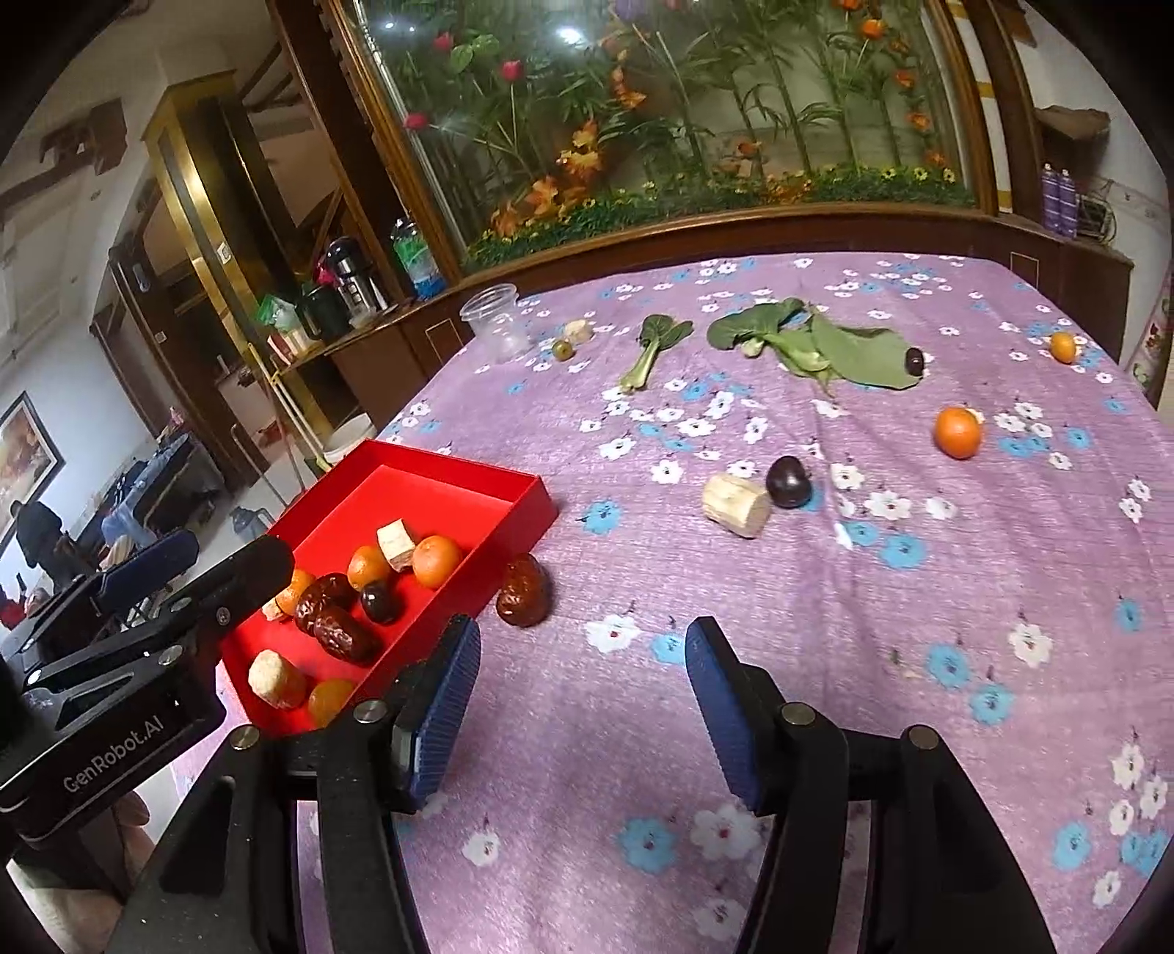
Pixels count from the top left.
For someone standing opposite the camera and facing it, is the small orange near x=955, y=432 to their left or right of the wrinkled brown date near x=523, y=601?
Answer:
left
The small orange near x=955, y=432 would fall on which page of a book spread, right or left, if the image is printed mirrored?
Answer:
left
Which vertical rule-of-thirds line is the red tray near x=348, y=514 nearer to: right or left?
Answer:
left
